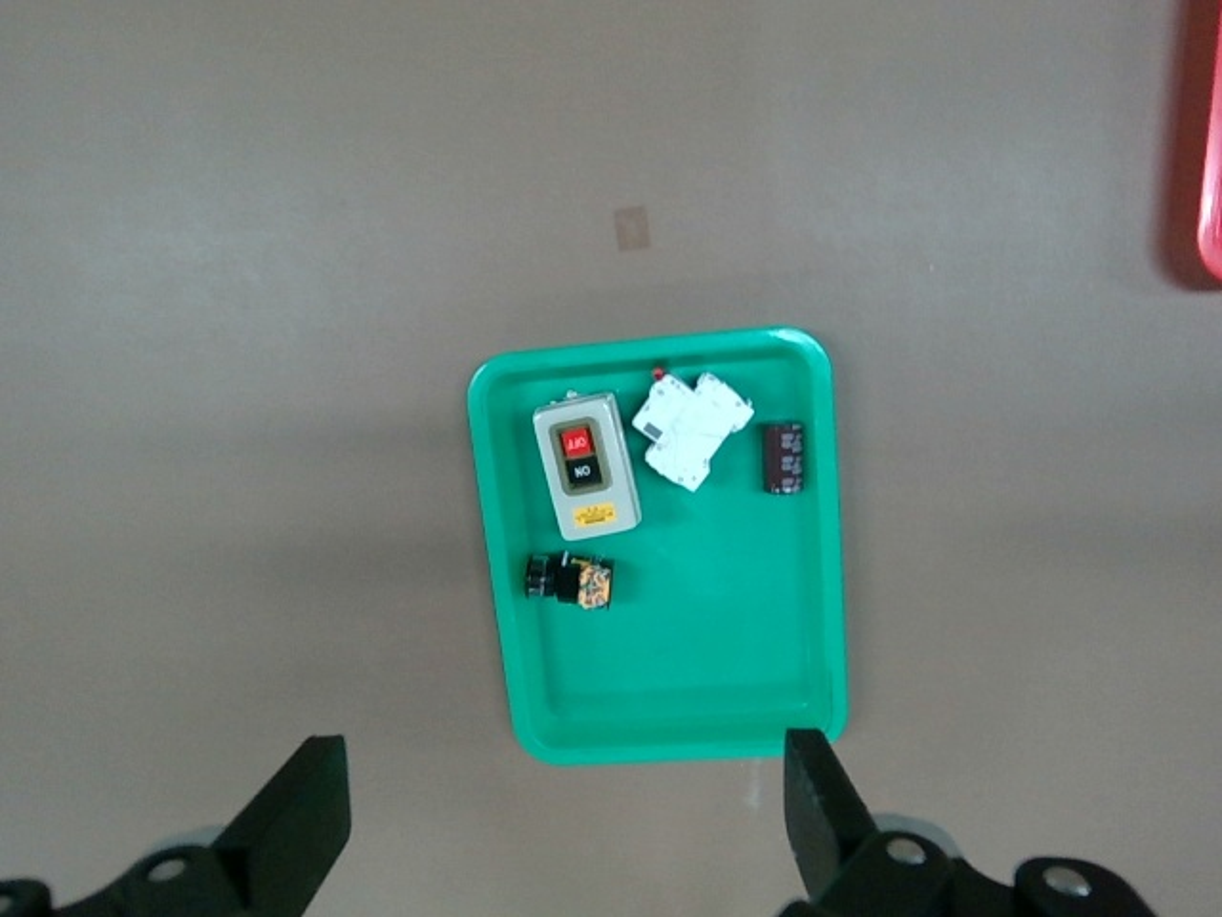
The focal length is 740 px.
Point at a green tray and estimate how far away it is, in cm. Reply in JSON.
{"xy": [715, 650], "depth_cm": 59.4}
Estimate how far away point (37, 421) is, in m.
0.61
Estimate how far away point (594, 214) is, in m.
0.53
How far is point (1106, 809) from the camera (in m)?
0.59
